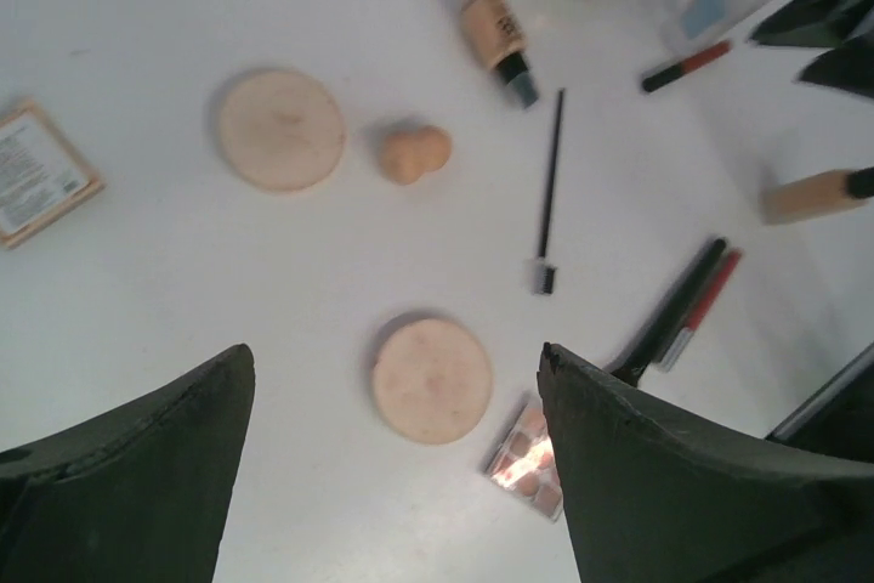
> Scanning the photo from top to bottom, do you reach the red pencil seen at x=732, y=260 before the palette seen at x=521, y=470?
yes
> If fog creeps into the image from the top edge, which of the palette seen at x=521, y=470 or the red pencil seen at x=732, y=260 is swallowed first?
the red pencil
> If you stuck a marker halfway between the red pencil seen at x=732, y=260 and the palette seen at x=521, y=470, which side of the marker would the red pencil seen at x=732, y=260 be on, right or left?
right
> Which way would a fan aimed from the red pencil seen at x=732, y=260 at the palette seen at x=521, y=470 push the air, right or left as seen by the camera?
left
